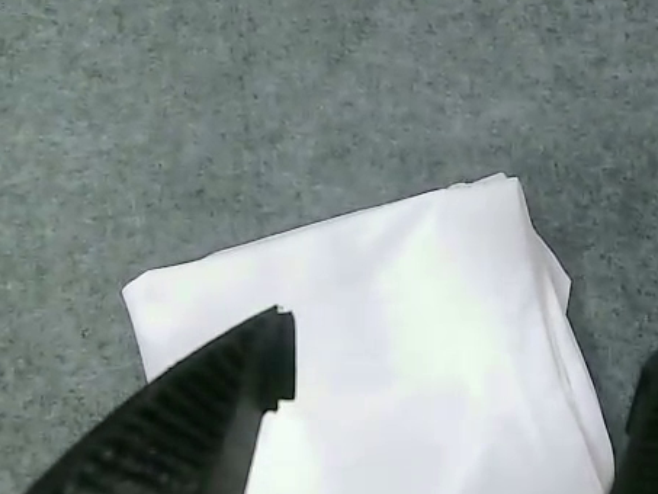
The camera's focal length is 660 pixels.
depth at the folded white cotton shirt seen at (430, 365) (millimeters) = 258
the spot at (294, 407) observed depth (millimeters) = 266
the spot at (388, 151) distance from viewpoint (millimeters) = 304
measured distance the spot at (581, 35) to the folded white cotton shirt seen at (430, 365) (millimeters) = 181
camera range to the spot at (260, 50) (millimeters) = 317
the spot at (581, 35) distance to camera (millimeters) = 318
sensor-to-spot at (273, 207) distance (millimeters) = 299
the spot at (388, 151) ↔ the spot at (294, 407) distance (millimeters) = 122
